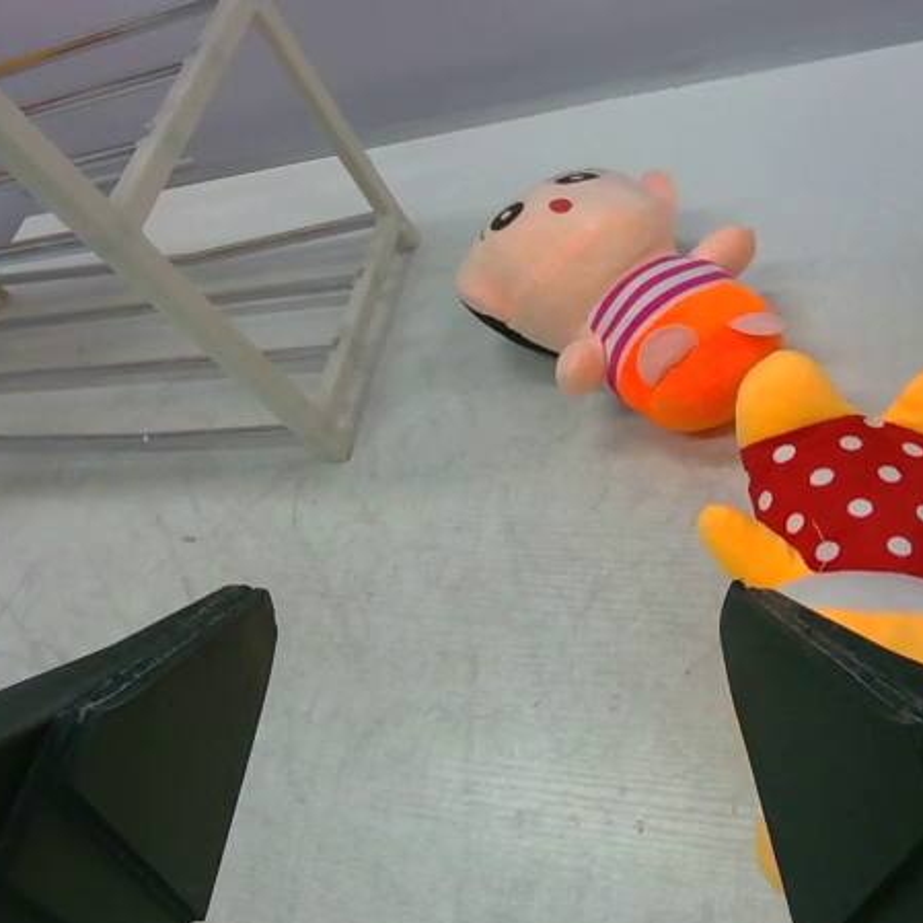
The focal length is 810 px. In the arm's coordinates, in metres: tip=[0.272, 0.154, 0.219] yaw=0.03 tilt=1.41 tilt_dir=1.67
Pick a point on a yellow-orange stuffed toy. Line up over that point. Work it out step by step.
Yellow-orange stuffed toy: pixel (860, 498)
Where the gripper would land: (700, 796)
Gap right in the picture ≈ 0.081 m
Gap up in the picture ≈ 0.090 m
Picture right, in the arm's axes = (cos(yaw), sin(yaw)) = (cos(0.03), sin(0.03)) = (1.000, 0.030)
Picture up, in the arm's axes = (-sin(yaw), cos(yaw)) = (-0.030, 1.000)
Move = gap right × picture right + gap up × picture up = 0.081 × (1.000, 0.030) + 0.090 × (-0.030, 1.000) = (0.078, 0.092) m
Goal = tip + move = (0.272, 0.154) + (0.078, 0.092) = (0.350, 0.246) m
Distance to move = √(0.078² + 0.092²) = 0.121 m
Lined up already (within 0.02 m)? 0.121 ≥ 0.02, so no
